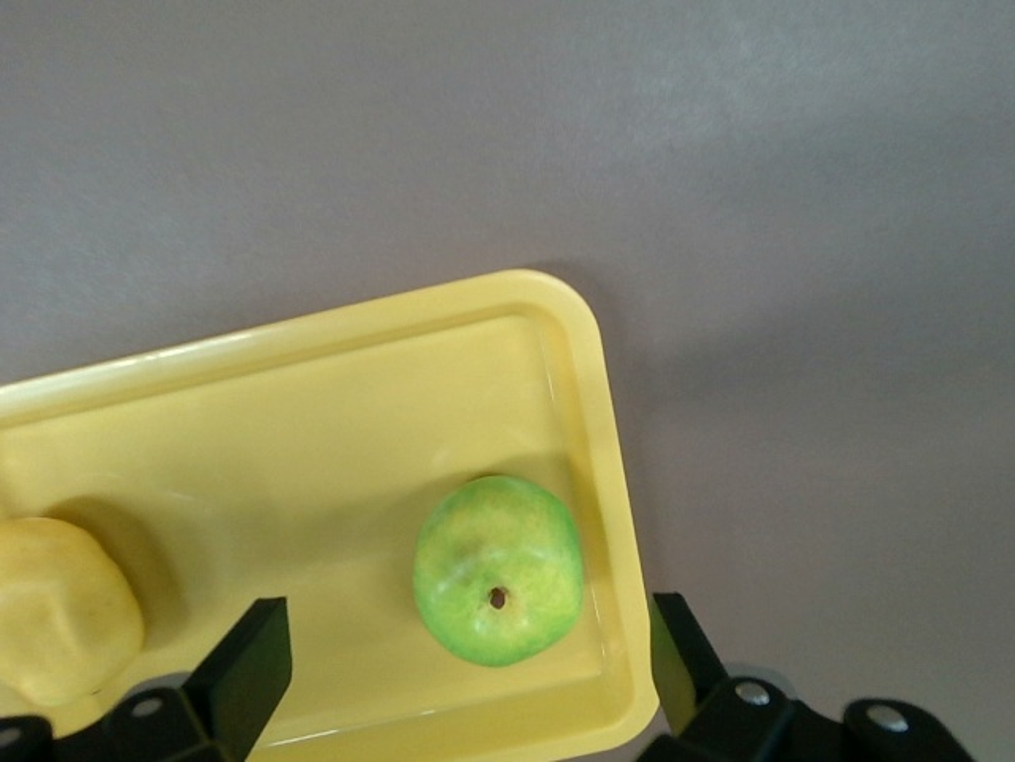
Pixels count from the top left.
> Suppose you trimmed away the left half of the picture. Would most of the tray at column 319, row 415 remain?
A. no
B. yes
A. no
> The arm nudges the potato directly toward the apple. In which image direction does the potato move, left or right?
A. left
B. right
B. right
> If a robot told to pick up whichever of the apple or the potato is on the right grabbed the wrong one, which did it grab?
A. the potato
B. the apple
A. the potato
